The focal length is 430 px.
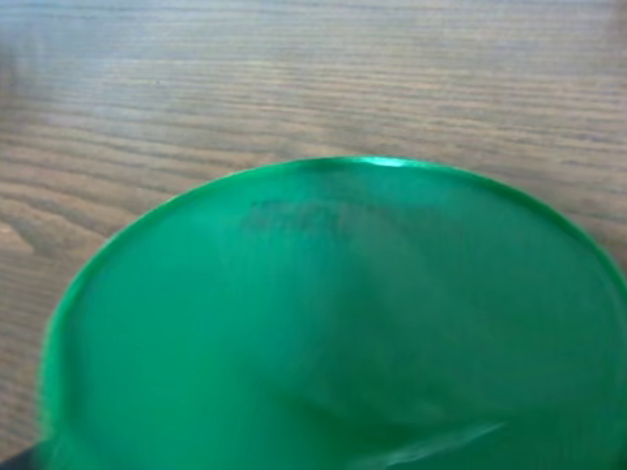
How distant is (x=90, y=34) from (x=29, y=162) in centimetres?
12.9

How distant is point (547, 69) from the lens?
191 millimetres

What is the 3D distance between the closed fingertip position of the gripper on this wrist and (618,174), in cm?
13.4

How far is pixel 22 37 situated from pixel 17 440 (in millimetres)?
307

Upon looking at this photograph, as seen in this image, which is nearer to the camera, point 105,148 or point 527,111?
point 527,111

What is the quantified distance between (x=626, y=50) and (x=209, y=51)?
22.5 cm

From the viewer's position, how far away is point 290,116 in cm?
21.0

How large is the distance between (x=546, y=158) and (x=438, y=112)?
2.06 inches

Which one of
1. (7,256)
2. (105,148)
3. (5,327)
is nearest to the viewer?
(5,327)

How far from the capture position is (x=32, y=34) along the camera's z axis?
0.330 meters

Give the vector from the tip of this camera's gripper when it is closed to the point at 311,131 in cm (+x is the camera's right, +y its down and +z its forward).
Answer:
(-0.8, -8.3, 10.6)

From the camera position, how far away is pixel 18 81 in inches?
11.44

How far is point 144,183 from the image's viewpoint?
0.204 m

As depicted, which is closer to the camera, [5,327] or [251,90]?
[5,327]

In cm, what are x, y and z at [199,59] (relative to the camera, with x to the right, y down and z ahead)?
(-6.8, -10.6, 26.1)

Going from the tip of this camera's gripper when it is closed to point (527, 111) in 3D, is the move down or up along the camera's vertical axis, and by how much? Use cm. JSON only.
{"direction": "up", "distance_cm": 8.8}

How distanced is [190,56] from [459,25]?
6.27 inches

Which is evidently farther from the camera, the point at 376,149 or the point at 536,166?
the point at 376,149

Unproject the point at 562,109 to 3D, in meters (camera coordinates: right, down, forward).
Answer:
(0.108, -0.055, 0.175)

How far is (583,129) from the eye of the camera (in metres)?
0.166

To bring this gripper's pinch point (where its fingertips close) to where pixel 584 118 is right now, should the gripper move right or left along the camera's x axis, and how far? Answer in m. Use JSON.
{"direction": "right", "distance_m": 0.108}

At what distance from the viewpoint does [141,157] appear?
0.711ft

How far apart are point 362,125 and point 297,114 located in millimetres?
35

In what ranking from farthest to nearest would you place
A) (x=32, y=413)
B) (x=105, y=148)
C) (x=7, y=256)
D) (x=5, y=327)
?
(x=105, y=148)
(x=7, y=256)
(x=5, y=327)
(x=32, y=413)

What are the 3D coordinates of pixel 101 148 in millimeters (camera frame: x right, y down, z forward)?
(-109, -45, 228)

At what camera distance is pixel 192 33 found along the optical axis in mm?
281

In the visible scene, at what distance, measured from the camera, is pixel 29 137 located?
0.248 meters
